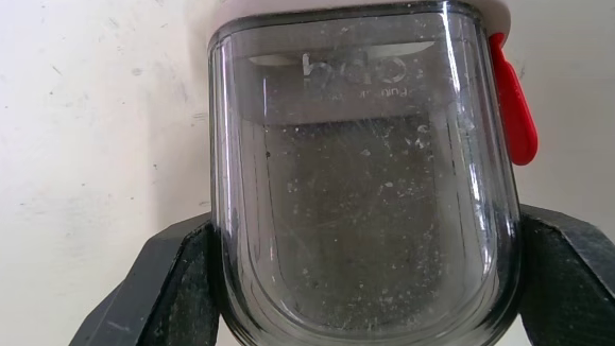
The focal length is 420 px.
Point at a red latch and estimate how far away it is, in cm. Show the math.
Location: (513, 103)
Edges: (501, 34), (527, 163)
Apparent size = √((527 - 501)² + (163 - 34)²) = 132 px
Actual size ≈ 3.2 cm
Depth = focal length · actual size / apparent size = 420 · 3.2 / 132 = 10.2 cm
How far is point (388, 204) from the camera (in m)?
0.085
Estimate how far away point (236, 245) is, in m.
0.085
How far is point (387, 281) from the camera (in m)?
0.082
